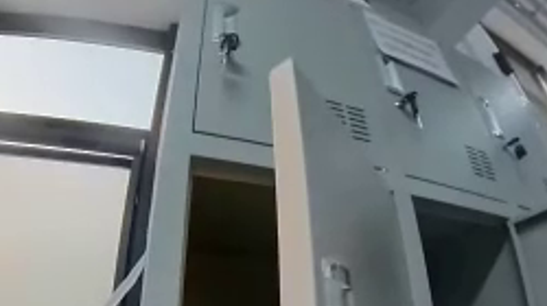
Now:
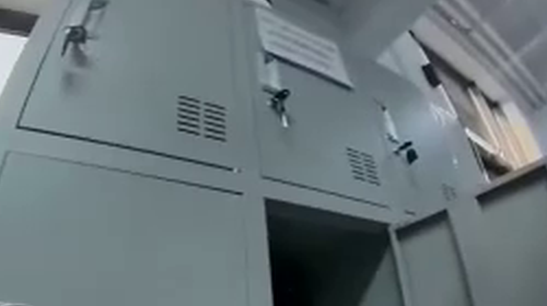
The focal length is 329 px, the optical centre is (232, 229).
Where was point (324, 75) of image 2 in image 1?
[433, 74]
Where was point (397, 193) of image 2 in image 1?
[510, 188]
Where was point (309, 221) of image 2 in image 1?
[441, 216]
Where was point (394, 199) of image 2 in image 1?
[509, 194]
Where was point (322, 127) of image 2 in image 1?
[443, 126]
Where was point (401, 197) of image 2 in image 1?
[514, 192]
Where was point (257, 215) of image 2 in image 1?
[407, 211]
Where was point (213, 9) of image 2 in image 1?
[328, 14]
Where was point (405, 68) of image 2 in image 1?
[481, 58]
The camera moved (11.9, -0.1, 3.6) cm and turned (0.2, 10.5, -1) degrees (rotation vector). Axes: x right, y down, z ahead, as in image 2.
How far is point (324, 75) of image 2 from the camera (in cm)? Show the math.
Match in image 1: (433, 74)
Lens distortion: too large to triangulate
Estimated depth ≈ 58.8 cm
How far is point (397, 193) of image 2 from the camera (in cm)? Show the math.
Match in image 1: (510, 188)
Lens distortion: too large to triangulate
Estimated depth ≈ 54.7 cm
